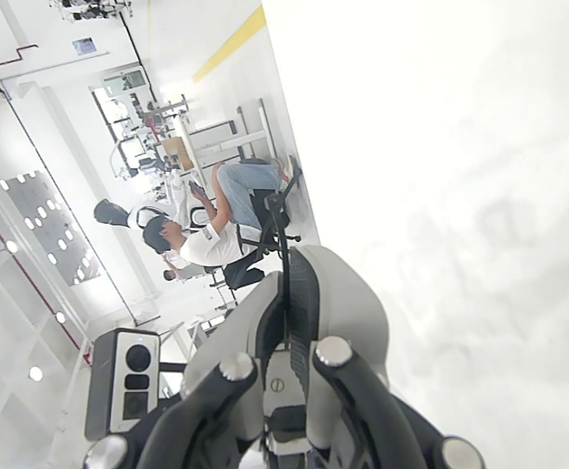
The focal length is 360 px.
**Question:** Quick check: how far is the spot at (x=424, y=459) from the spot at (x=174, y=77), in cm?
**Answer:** Roughly 583.8 centimetres in a straight line.

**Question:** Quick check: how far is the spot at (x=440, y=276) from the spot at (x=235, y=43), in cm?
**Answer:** Roughly 281.6 centimetres in a straight line.

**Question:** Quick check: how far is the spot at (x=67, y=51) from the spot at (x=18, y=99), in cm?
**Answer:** Roughly 109.5 centimetres in a straight line.

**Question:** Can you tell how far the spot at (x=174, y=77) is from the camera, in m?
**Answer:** About 5.222 metres from the camera.

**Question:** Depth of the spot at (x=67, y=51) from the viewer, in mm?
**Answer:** 5959 millimetres.

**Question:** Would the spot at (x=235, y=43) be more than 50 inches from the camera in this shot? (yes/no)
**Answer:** yes

